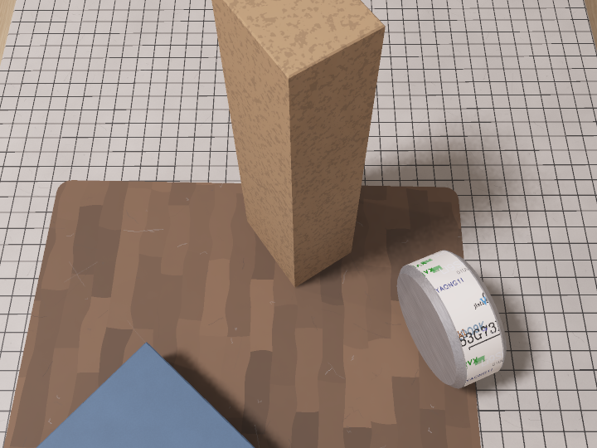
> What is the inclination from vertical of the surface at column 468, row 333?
about 62 degrees
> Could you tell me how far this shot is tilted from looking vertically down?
about 26 degrees
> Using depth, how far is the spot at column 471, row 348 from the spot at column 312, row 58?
about 0.208 m
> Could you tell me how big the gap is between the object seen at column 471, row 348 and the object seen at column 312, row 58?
about 0.044 m
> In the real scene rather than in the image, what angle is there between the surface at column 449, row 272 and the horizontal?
about 23 degrees
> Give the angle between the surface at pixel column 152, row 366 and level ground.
about 0 degrees
